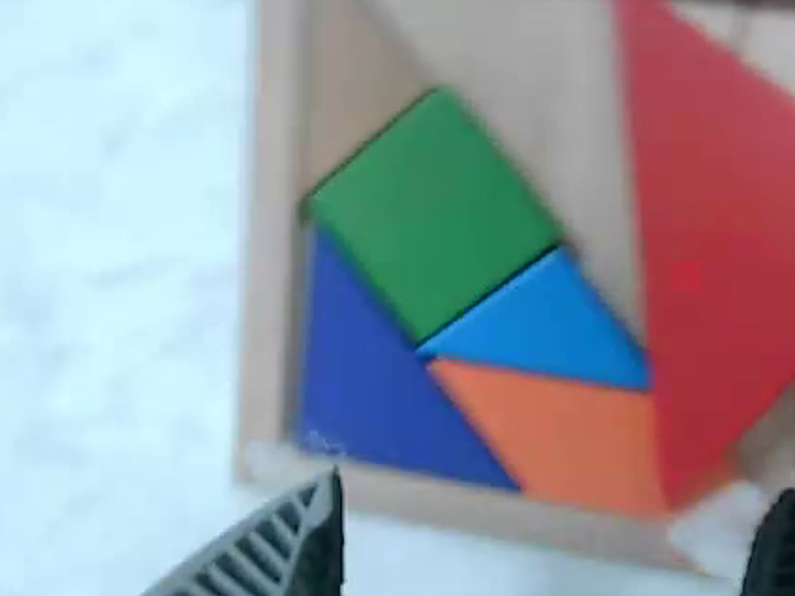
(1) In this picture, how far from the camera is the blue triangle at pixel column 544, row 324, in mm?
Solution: I'd say 177 millimeters.
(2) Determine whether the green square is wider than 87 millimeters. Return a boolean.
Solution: false
